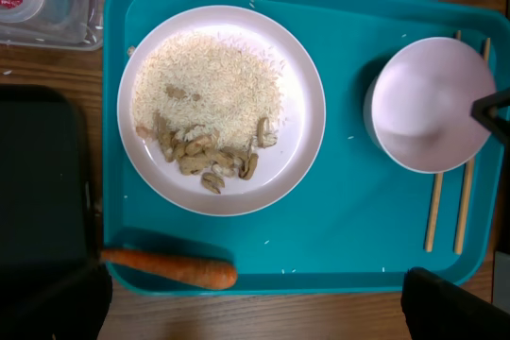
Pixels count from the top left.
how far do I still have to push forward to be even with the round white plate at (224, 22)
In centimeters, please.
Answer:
22.9 cm
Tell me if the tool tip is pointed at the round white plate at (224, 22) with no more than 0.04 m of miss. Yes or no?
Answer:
No
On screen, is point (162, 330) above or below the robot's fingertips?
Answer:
Below
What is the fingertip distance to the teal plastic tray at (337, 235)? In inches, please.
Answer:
10.0 in
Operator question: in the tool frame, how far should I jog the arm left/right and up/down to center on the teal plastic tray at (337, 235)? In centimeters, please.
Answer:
Right: 8.6 cm, down: 13.6 cm
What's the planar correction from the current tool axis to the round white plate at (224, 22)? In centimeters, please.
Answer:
Left: 3.0 cm, up: 7.1 cm
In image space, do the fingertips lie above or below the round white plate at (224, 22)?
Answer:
Below
